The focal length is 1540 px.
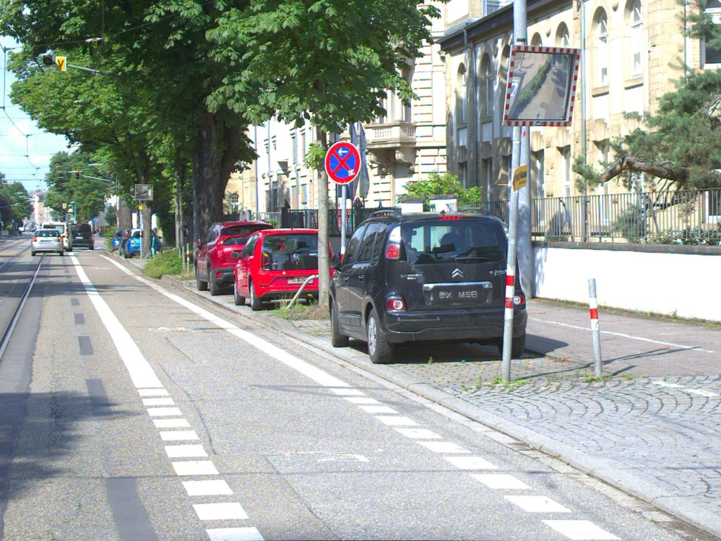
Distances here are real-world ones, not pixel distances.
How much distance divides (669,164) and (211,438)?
20747mm

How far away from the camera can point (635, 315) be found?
23.1 metres

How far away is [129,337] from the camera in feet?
70.6

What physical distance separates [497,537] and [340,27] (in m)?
17.1

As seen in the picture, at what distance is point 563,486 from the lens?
385 inches

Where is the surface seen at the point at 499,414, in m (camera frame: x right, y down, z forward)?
(1.19, 1.22, 13.21)

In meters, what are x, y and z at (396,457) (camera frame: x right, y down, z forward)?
(0.25, 1.27, 10.56)

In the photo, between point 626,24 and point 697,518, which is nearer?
point 697,518

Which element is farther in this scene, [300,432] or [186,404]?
[186,404]

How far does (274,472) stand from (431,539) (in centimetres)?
222

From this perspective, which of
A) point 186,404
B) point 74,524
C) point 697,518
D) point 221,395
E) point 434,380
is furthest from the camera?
point 434,380

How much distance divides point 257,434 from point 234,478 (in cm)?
201

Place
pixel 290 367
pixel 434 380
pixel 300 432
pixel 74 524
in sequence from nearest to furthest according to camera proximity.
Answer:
pixel 74 524
pixel 300 432
pixel 434 380
pixel 290 367

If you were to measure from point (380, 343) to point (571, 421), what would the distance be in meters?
4.75

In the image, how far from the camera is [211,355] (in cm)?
1874

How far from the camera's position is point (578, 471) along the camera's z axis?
10.4 m

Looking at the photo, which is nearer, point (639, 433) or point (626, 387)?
point (639, 433)

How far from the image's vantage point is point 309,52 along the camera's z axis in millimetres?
25932

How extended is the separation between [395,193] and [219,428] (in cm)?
5698

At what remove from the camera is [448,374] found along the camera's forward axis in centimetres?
1643

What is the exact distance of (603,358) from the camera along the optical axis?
1733 centimetres

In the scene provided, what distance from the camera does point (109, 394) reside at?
14292mm

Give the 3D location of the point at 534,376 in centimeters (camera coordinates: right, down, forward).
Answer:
(178, 108, 1582)
